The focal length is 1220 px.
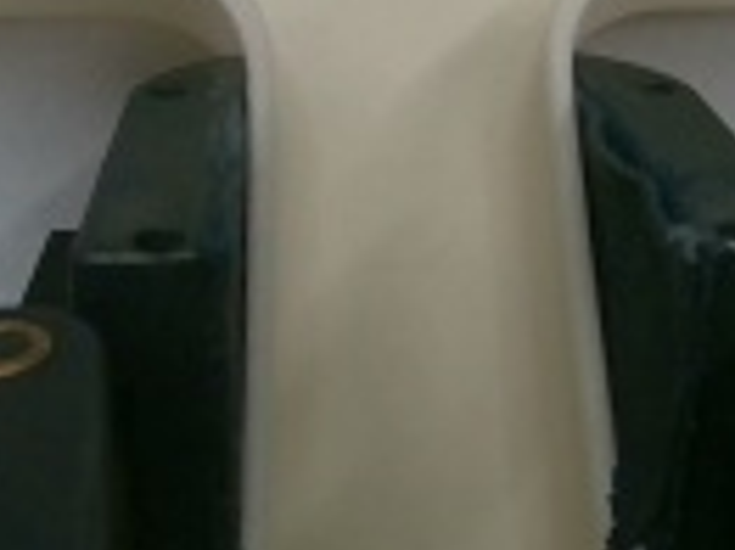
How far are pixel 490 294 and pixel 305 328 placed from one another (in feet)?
0.050

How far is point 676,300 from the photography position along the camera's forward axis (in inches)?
2.87

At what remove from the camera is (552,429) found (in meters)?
0.094

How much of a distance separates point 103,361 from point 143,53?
2.16 inches

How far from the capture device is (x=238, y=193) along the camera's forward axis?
0.082 meters

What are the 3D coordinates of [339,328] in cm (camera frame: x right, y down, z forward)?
(-0.2, 0.4, 9.9)

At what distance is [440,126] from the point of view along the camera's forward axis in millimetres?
104

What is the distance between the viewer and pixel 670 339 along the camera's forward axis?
0.242 ft

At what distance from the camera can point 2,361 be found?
0.065 meters

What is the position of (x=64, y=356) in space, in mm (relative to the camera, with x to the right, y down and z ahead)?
(-16, 4, 65)

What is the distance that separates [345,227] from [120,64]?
1.28 inches

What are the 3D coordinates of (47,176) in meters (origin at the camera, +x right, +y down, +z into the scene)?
(-0.031, -0.010, 0.118)

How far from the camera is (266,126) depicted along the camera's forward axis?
9.0cm

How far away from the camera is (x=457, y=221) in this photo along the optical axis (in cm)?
10.1

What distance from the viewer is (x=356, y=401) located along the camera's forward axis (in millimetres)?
97
